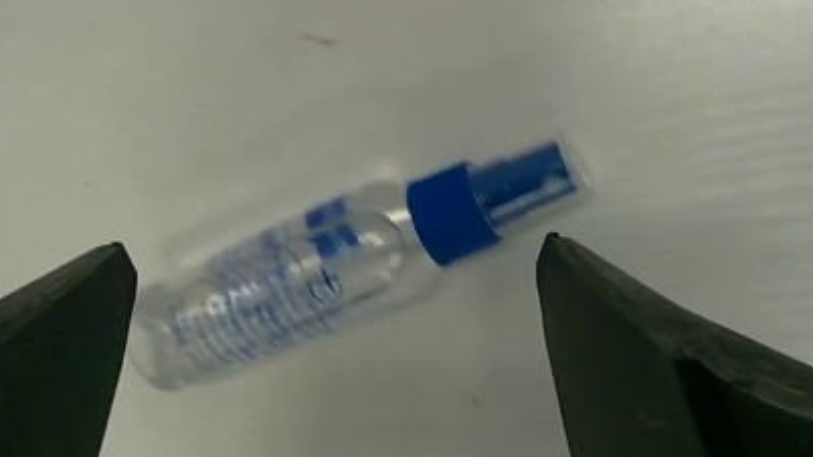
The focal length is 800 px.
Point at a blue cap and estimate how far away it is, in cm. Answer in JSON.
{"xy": [464, 205], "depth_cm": 19.2}
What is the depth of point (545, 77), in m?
0.206
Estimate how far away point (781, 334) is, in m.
0.187
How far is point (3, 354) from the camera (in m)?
0.097
